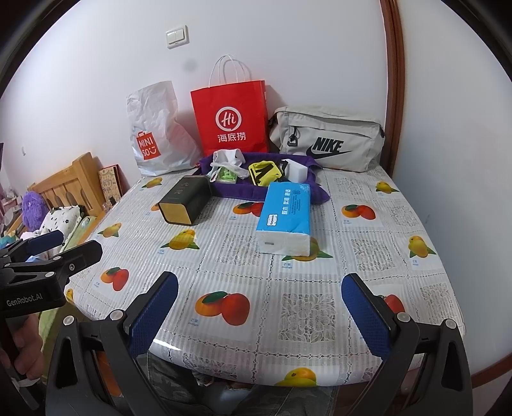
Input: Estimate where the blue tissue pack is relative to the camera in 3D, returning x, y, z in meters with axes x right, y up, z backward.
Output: (0.037, -0.023, -0.309)
